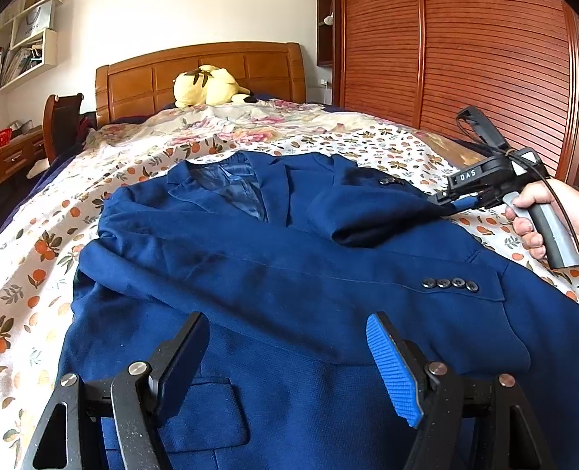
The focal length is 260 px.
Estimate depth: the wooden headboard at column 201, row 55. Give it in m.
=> roughly 1.282 m
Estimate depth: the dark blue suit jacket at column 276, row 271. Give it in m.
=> roughly 0.221 m
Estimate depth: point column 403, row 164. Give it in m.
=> roughly 0.525 m
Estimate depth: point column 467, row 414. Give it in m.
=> roughly 0.053 m
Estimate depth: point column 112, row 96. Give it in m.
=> roughly 1.152 m
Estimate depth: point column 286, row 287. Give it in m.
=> roughly 0.202 m
